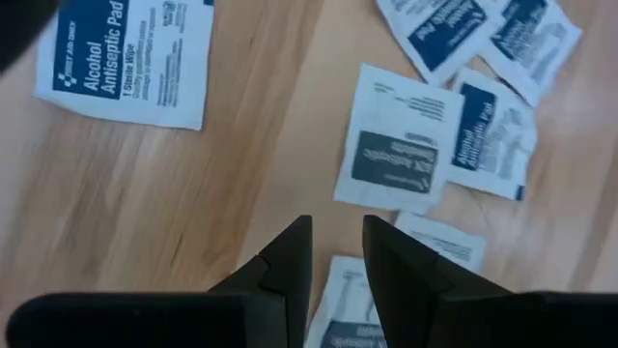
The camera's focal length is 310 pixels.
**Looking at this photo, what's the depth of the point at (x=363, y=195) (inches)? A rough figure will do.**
~5 inches

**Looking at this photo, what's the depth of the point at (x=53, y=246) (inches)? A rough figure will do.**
~4 inches

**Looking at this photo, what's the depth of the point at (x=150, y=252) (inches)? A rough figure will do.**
~4 inches

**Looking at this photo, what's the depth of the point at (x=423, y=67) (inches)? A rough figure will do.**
~5 inches

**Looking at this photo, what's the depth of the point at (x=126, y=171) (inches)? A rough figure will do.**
~4 inches

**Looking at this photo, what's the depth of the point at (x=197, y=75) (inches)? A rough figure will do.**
~4 inches

